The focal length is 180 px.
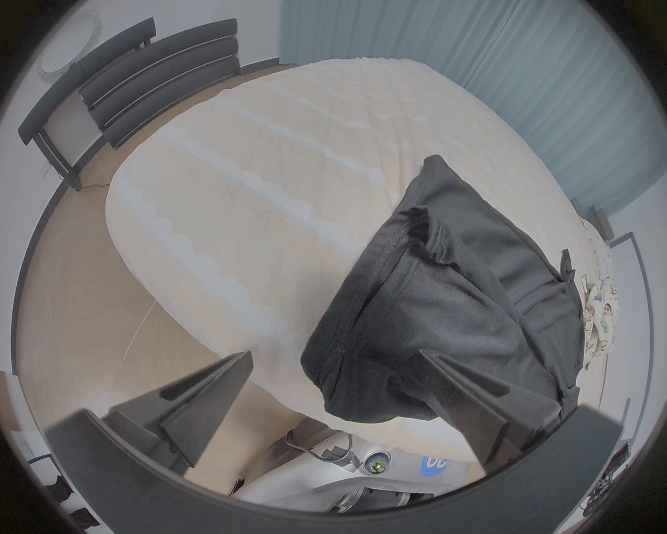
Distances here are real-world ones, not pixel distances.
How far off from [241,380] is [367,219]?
0.463ft

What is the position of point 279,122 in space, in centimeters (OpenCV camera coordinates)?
(-6.0, -16.5, 16.8)

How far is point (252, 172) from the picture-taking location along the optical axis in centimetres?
13.8

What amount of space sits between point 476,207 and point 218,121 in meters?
0.311

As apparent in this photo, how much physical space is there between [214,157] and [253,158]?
1.54 inches

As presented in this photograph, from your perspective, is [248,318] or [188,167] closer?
[248,318]

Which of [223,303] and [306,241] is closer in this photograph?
[223,303]

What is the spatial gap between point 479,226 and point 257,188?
0.223 m

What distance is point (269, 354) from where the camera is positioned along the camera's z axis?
0.345 feet

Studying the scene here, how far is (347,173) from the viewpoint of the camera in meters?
0.157

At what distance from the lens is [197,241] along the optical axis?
11.3cm

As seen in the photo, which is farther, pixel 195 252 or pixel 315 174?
pixel 315 174

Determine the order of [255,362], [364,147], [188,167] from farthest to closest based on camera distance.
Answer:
[364,147], [188,167], [255,362]

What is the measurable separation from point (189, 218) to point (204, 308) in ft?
0.235

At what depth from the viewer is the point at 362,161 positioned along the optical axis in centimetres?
16.7

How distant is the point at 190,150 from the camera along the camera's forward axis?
132mm

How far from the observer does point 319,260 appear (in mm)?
125

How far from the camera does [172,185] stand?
0.120 meters

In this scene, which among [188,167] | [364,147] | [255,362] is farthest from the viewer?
[364,147]

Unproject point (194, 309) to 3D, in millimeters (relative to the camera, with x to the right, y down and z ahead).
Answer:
(-96, 30, 106)

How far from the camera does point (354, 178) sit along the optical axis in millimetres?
157

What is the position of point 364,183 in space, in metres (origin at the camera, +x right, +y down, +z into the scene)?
(0.030, -0.077, 0.157)

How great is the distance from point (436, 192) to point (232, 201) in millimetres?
188
